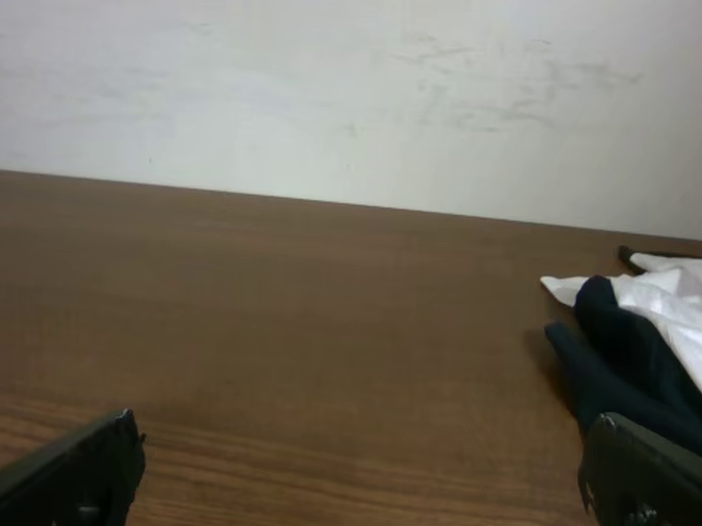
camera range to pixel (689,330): 12.4 in.
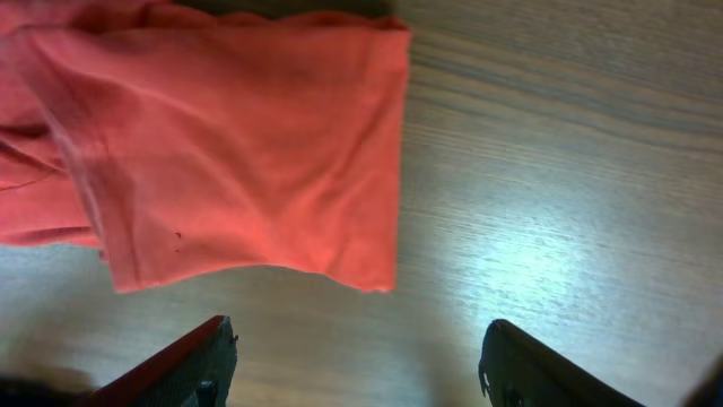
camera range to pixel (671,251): 9.7 in.
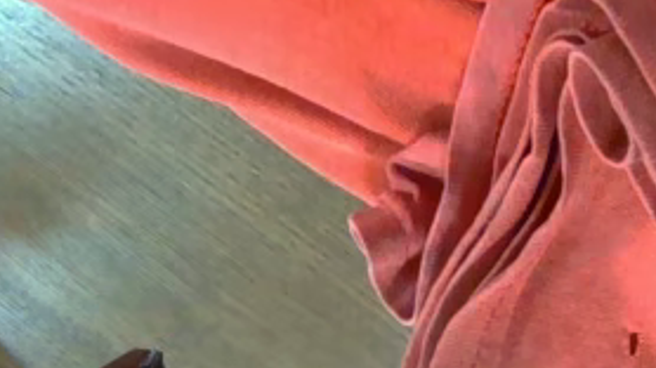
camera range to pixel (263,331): 9.2 in.
